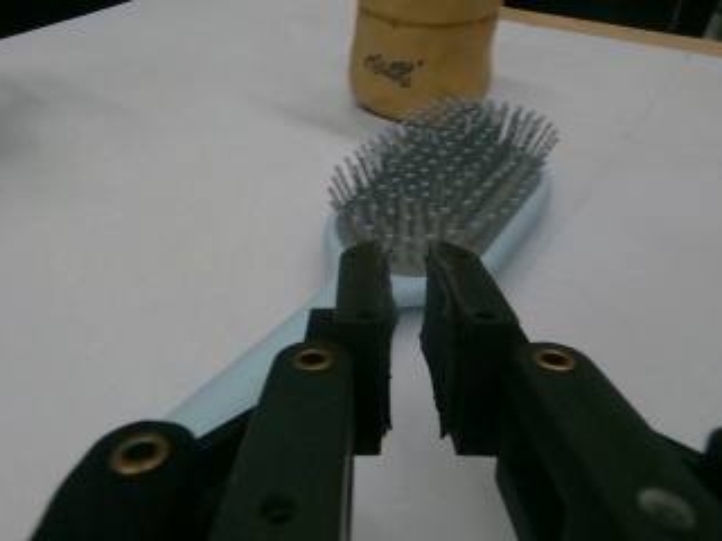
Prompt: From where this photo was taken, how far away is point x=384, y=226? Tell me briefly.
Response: Maybe 7.1 inches.

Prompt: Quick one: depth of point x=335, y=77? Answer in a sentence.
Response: Point x=335, y=77 sits about 13.7 inches away.

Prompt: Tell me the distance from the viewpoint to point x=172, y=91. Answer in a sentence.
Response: The camera is 13.5 inches from point x=172, y=91.

